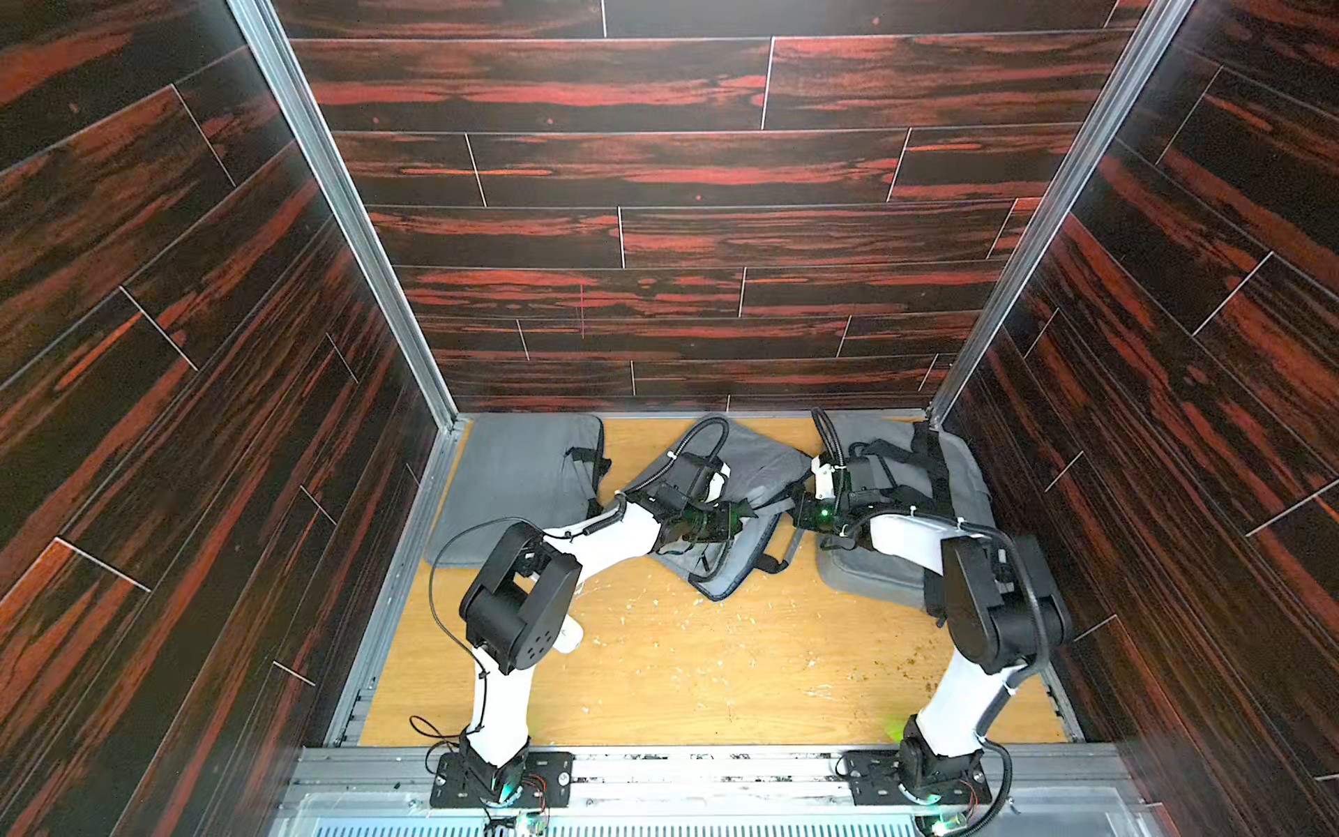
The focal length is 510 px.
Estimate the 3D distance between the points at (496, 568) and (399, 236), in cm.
69.7
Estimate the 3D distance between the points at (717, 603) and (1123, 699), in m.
0.614
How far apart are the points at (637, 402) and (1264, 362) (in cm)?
97.4
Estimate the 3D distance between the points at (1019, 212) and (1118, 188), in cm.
13.3
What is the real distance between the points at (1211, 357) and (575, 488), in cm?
97.3
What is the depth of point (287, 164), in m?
0.747
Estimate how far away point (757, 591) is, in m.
0.943
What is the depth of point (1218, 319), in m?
0.612
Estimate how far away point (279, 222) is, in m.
0.746
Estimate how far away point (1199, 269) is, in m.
0.628
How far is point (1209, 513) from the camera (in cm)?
62.6
